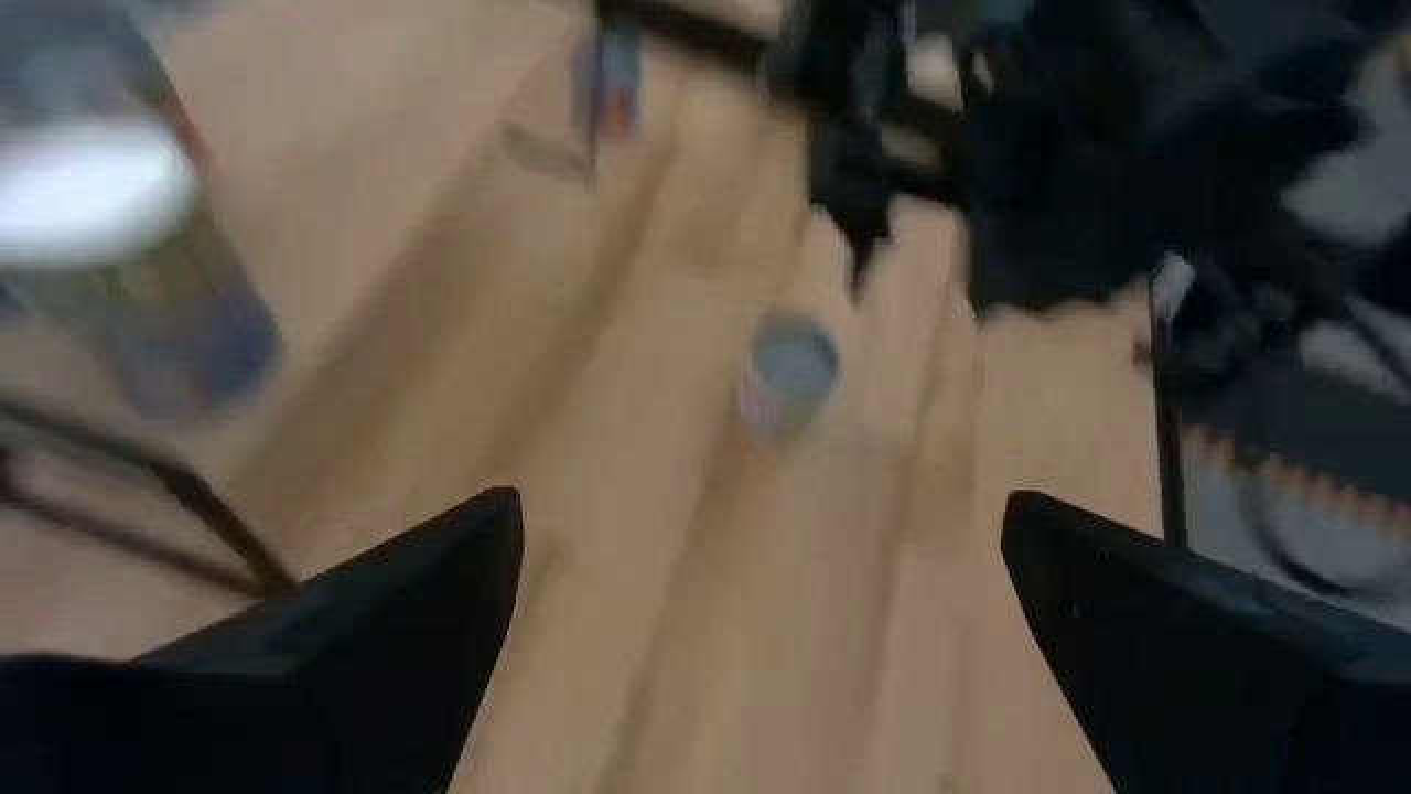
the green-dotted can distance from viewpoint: 48.2 centimeters.
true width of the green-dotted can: 6.0 centimeters.
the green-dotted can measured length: 8.8 centimeters.
